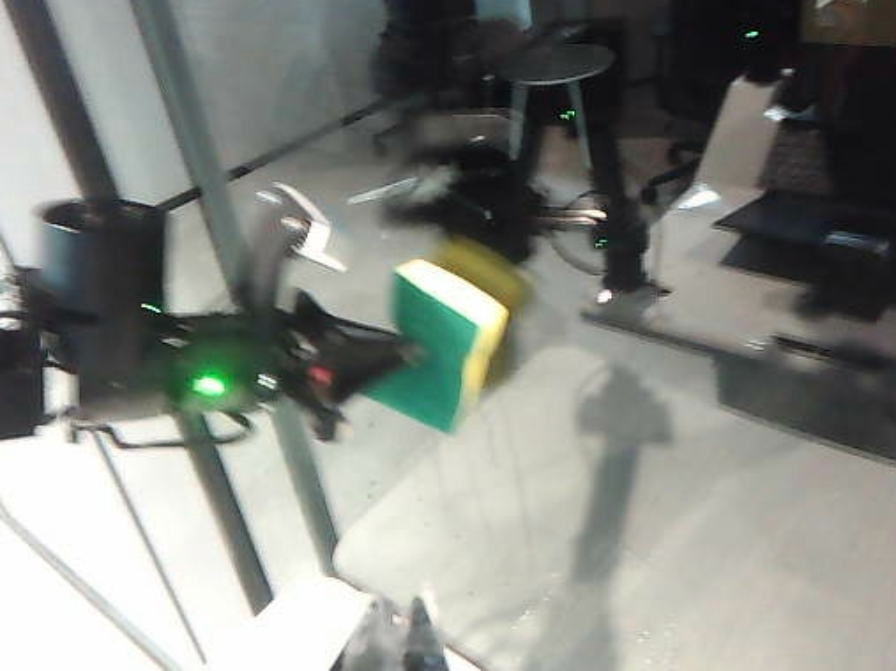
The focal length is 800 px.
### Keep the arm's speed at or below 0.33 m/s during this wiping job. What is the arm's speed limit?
0.33 m/s

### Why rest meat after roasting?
Resting lets the juices settle back through the meat so it stays moist when cut.

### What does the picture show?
It shows a black robotic gripper holding a green and yellow sponge in a room with dark furniture in the background.

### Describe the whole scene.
A black robotic gripper holds a green and yellow sponge up near a shiny, glass-like surface. Behind it are a small round table, dark furniture and a pale floor. The picture is somewhat blurry, with bright areas at the lower left.

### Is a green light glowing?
Yes, a green light is glowing on the black robotic arm.

